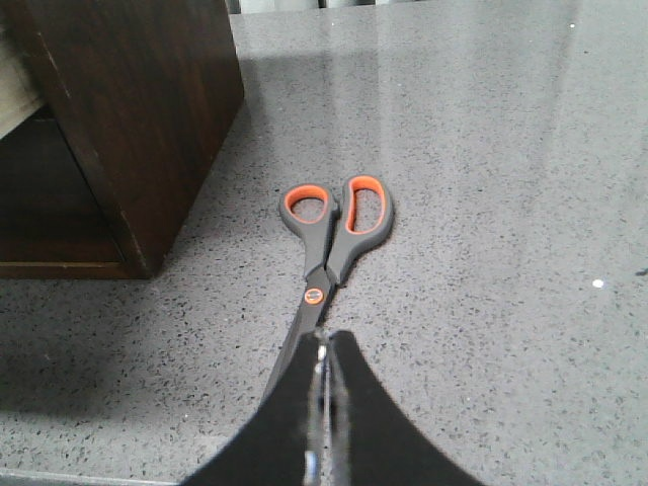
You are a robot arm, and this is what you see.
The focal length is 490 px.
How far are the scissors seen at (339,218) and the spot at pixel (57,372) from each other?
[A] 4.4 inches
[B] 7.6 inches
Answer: B
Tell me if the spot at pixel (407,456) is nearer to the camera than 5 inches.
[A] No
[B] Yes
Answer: B
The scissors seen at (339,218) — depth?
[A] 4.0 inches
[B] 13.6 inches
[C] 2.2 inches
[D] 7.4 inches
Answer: B
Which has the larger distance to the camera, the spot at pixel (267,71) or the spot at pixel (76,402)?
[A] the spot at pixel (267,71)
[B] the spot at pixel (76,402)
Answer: A
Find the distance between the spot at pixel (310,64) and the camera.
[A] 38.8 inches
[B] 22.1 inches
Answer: B
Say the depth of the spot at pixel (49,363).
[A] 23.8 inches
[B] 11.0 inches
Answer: B
